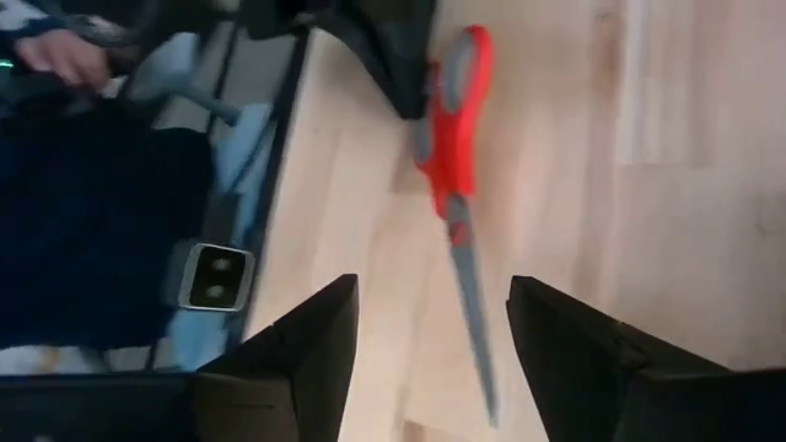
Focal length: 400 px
Operator: The blades seen at [473, 332]: lateral and vertical shift needed to align the TCP in metres? Answer in a sentence.
Robot: The end effector points straight at the blades seen at [473, 332] after shifting 0.027 m right and 0.071 m down.
Operator: How far forward along the tool axis does the blades seen at [473, 332] sit relative to the gripper's fingertips in metres? Answer in a sentence.
Robot: Moving straight along its axis, the tool tip reaches the level of the blades seen at [473, 332] after 0.079 m.
